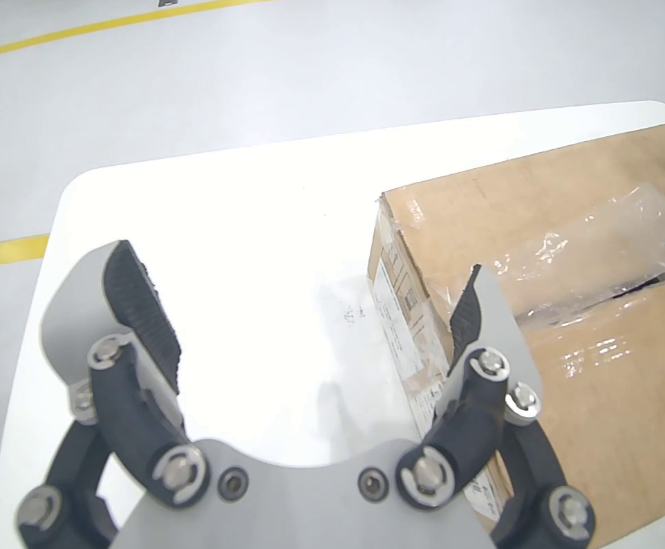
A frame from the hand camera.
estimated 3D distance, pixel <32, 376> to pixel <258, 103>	1.33 m
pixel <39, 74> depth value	1.46 m
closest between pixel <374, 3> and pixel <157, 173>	pixel <157, 173>
